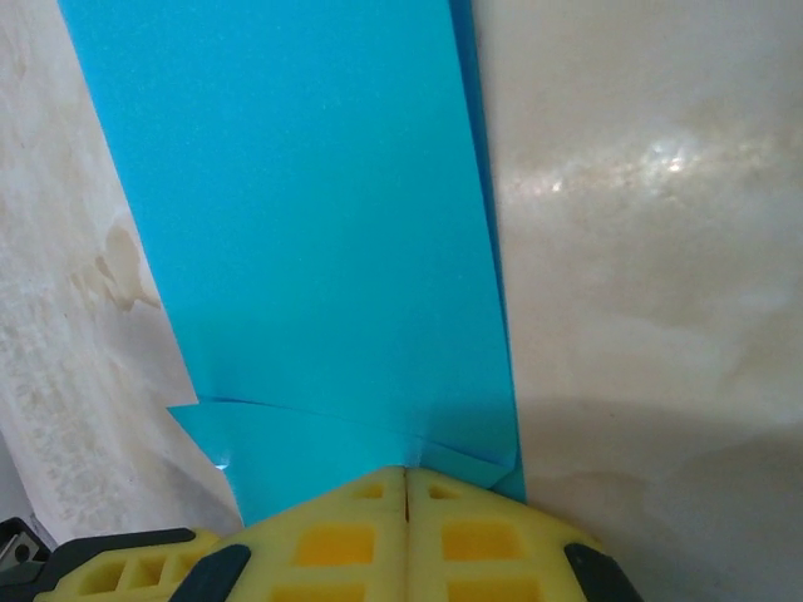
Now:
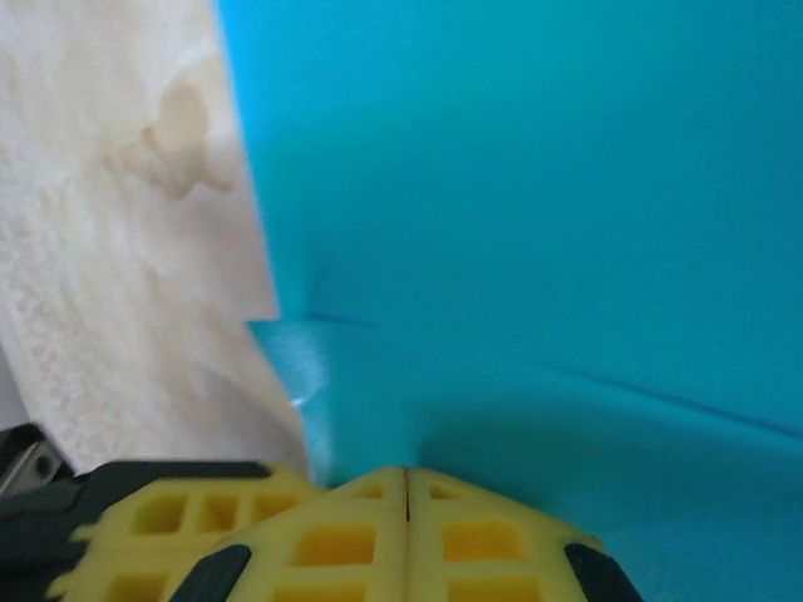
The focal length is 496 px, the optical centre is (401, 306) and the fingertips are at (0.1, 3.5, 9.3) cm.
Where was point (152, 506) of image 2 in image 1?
[96, 572]
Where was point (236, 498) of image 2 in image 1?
[163, 559]
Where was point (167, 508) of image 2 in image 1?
[109, 572]
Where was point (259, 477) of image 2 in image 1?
[183, 540]
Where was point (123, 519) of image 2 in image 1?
[73, 585]
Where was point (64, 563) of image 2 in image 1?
out of view
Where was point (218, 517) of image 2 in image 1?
[149, 575]
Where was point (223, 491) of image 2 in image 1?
[154, 554]
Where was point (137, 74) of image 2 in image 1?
[88, 217]
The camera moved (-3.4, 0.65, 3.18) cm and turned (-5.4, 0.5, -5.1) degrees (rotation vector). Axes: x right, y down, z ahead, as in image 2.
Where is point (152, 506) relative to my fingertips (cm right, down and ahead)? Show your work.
Match in image 1: (96, 572)
Lens distortion: small
With the camera's turn undone = (96, 572) rotated by (5.4, -0.5, 5.1) degrees = (83, 489)
Parallax in x = 83 − 152 = -69 px
Pixels from centre = 83 − 401 = -318 px
Depth = (focal length × move right − pixels from centre × move ahead) ÷ parallax = (496 × (-3.4) − (-318) × 3.18) ÷ (-69) = (-1686.4 − (-1011.24)) ÷ (-69) = -675.16 ÷ (-69) = 9.8 cm
Right of the camera = (x − centre x) × depth ÷ focal length = (152 − 401) × 9.8 ÷ 496 = -4.9 cm
Down from the camera = (y − centre y) × depth ÷ focal length = (506 − 306) × 9.8 ÷ 496 = 4.0 cm
Offset = (right, down, depth) − fingertips = (-4.9, 4.0, 9.8) − (0.1, 3.5, 9.3) = (-5.0, 0.5, 0.5) cm
Is that point where the fingertips would close? no
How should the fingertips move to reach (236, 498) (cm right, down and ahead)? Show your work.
Match in image 1: (163, 559)
Lens distortion: small
With the camera's turn undone = (163, 559) rotated by (5.4, -0.5, 5.1) degrees = (149, 482)
Parallax in x = 149 − 236 = -87 px
Pixels from centre = 149 − 401 = -252 px
Depth = (focal length × move right − pixels from centre × move ahead) ÷ parallax = (496 × (-3.4) − (-252) × 3.18) ÷ (-87) = (-1686.4 − (-801.36)) ÷ (-87) = -885.04 ÷ (-87) = 10.2 cm
Right of the camera = (x − centre x) × depth ÷ focal length = (236 − 401) × 10.2 ÷ 496 = -3.4 cm
Down from the camera = (y − centre y) × depth ÷ focal length = (498 − 306) × 10.2 ÷ 496 = 3.9 cm
Offset = (right, down, depth) − fingertips = (-3.4, 3.9, 10.2) − (0.1, 3.5, 9.3) = (-3.5, 0.4, 0.9) cm
Is that point where the fingertips would close? maybe
